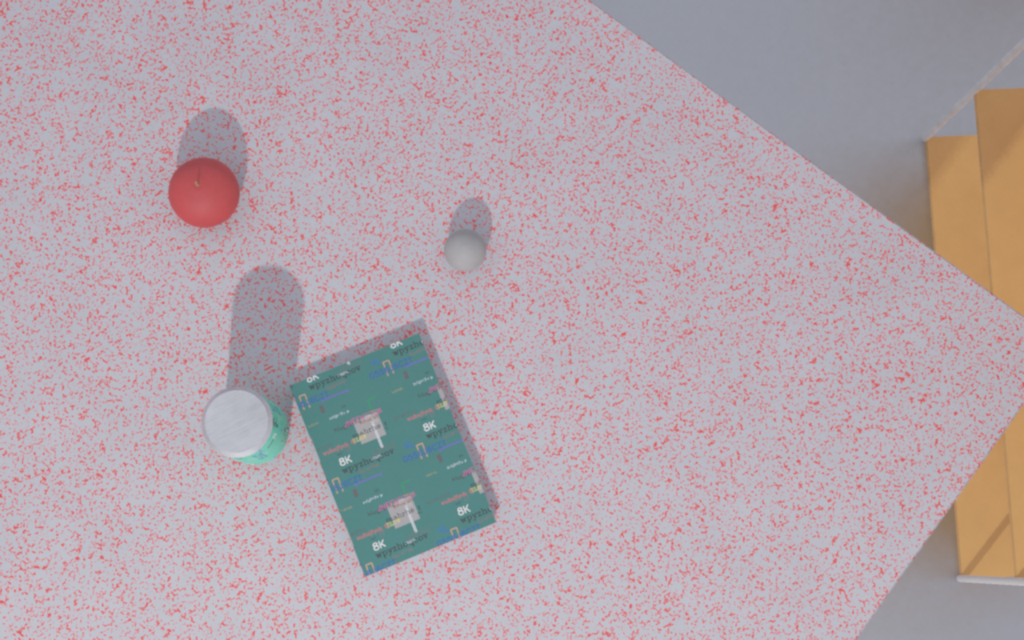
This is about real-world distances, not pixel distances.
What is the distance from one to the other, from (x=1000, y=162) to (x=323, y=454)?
48.20 inches

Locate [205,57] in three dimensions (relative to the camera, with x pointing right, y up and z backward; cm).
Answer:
(-31.7, 27.1, -162.8)

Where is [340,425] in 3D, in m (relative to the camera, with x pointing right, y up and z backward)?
(-0.169, -0.104, -1.557)

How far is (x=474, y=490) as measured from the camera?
154.9cm

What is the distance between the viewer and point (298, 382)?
5.128 ft

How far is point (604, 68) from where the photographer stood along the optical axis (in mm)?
1631

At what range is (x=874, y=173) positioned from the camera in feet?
8.471

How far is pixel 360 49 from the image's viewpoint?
1.631 m

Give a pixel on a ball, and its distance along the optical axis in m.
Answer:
(465, 250), 1.558 m

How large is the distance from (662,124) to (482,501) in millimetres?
428

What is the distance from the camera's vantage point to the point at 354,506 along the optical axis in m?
1.546

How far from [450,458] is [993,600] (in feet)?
4.182

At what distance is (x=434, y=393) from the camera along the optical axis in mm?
1563

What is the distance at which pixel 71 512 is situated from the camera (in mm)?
1559

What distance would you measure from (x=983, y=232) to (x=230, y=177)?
144.4 cm
